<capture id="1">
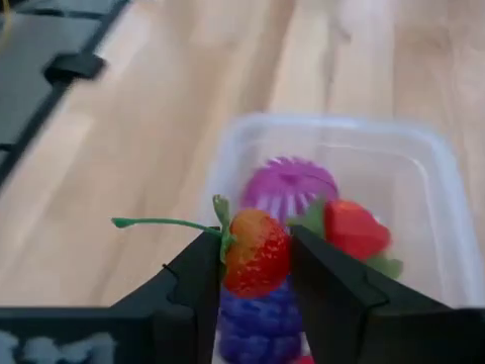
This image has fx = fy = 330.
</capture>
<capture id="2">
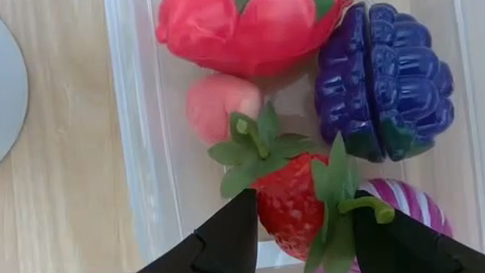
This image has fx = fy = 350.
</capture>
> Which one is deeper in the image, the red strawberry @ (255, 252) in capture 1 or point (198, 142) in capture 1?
Point (198, 142) in capture 1
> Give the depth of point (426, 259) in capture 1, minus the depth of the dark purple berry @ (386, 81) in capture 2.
8.8 cm
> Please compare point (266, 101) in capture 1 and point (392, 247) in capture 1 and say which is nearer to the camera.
Point (392, 247) in capture 1
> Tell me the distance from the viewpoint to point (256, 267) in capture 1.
About 9.5 cm
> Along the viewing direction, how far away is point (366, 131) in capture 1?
About 18.7 cm
